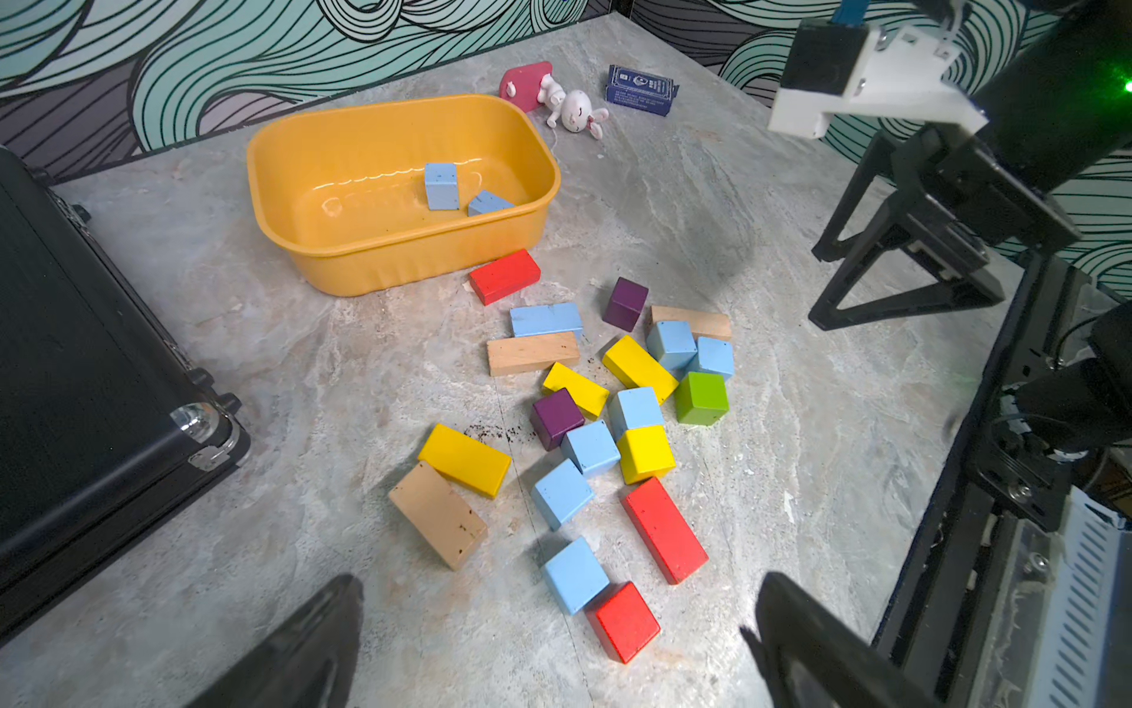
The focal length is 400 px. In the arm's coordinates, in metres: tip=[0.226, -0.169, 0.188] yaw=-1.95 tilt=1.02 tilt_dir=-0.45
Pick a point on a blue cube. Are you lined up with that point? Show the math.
Blue cube: pixel (575, 576)
Where the gripper would land if it went straight down: (523, 606)
Offset right in the picture ≈ 0.029 m
Offset up in the picture ≈ 0.014 m
Picture right, in the arm's axes = (cos(yaw), sin(yaw)) = (cos(-1.95), sin(-1.95)) = (-0.370, -0.929)
Picture up, in the arm's axes = (-sin(yaw), cos(yaw)) = (0.929, -0.370)
Move = offset right * picture right + offset up * picture up = 0.029 * (-0.370, -0.929) + 0.014 * (0.929, -0.370) = (0.002, -0.032) m
Goal = tip + move = (0.226, -0.169) + (0.002, -0.032) = (0.228, -0.201) m
Length of the move = sqrt(0.002^2 + (-0.032)^2) = 0.032 m
Lined up (within 0.02 m)? 0.032 >= 0.02, so no
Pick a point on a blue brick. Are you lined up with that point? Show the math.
Blue brick: pixel (442, 187)
Where the gripper would land if it went straight down: (523, 606)
Offset right in the picture ≈ -0.095 m
Offset up in the picture ≈ 0.327 m
Picture right, in the arm's axes = (cos(yaw), sin(yaw)) = (cos(-1.95), sin(-1.95)) = (-0.370, -0.929)
Picture up, in the arm's axes = (-sin(yaw), cos(yaw)) = (0.929, -0.370)
Move = offset right * picture right + offset up * picture up = -0.095 * (-0.370, -0.929) + 0.327 * (0.929, -0.370) = (0.339, -0.033) m
Goal = tip + move = (0.226, -0.169) + (0.339, -0.033) = (0.565, -0.202) m
Length of the move = sqrt(0.339^2 + (-0.033)^2) = 0.341 m
Lined up (within 0.02 m)? 0.341 >= 0.02, so no
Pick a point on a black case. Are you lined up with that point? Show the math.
Black case: pixel (124, 436)
Where the gripper would land if it went straight down: (523, 606)
Offset right in the picture ≈ -0.218 m
Offset up in the picture ≈ 0.070 m
Picture right, in the arm's axes = (cos(yaw), sin(yaw)) = (cos(-1.95), sin(-1.95)) = (-0.370, -0.929)
Picture up, in the arm's axes = (-sin(yaw), cos(yaw)) = (0.929, -0.370)
Move = offset right * picture right + offset up * picture up = -0.218 * (-0.370, -0.929) + 0.070 * (0.929, -0.370) = (0.146, 0.177) m
Goal = tip + move = (0.226, -0.169) + (0.146, 0.177) = (0.372, 0.008) m
Length of the move = sqrt(0.146^2 + 0.177^2) = 0.229 m
Lined up (within 0.02 m)? 0.229 >= 0.02, so no
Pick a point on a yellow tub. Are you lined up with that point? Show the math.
Yellow tub: pixel (336, 166)
Where the gripper would land if it went straight down: (523, 606)
Offset right in the picture ≈ -0.200 m
Offset up in the picture ≈ 0.348 m
Picture right, in the arm's axes = (cos(yaw), sin(yaw)) = (cos(-1.95), sin(-1.95)) = (-0.370, -0.929)
Picture up, in the arm's axes = (-sin(yaw), cos(yaw)) = (0.929, -0.370)
Move = offset right * picture right + offset up * picture up = -0.200 * (-0.370, -0.929) + 0.348 * (0.929, -0.370) = (0.397, 0.057) m
Goal = tip + move = (0.226, -0.169) + (0.397, 0.057) = (0.623, -0.112) m
Length of the move = sqrt(0.397^2 + 0.057^2) = 0.401 m
Lined up (within 0.02 m)? 0.401 >= 0.02, so no
